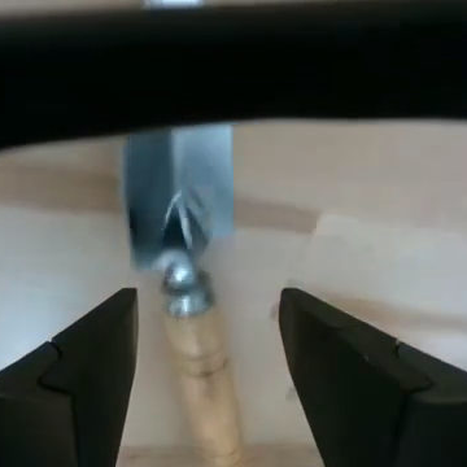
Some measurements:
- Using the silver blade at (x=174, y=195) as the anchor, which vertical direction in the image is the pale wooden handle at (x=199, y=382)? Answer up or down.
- Down.
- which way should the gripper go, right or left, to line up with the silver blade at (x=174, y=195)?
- Left.
